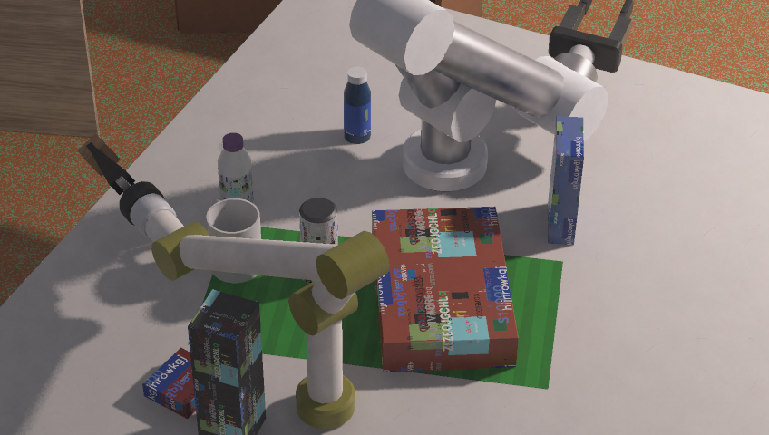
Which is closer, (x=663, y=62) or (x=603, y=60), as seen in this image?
(x=603, y=60)

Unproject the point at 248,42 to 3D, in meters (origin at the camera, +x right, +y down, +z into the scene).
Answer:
(-0.233, -0.302, 2.810)

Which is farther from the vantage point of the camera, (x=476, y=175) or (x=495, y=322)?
(x=476, y=175)

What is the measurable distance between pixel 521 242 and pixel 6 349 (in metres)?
0.760

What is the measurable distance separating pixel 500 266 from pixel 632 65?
0.623 metres

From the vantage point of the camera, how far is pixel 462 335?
2.202 meters

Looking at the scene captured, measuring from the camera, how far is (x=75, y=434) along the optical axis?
2.139 metres

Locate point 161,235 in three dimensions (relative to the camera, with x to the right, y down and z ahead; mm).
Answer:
(-305, 24, 2239)

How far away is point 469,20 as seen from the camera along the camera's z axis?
2.866 m

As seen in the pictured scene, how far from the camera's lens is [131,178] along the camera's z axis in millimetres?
2309

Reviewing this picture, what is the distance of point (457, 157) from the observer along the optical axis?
2507 mm

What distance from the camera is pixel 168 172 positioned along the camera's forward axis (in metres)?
2.544

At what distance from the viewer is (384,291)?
2.265 meters

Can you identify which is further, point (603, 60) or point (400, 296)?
point (603, 60)

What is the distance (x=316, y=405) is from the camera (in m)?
2.134

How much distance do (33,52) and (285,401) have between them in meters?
1.521

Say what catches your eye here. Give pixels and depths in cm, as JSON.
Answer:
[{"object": "bottle", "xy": [356, 107], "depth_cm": 255.3}]

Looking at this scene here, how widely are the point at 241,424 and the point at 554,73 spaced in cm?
75.8
